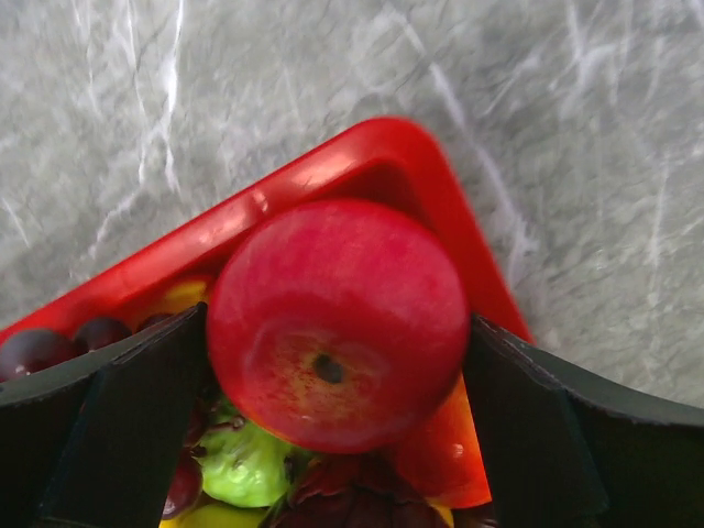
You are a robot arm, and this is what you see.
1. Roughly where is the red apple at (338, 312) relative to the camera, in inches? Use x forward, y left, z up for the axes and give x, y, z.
(4.4, 0.1, -0.5)
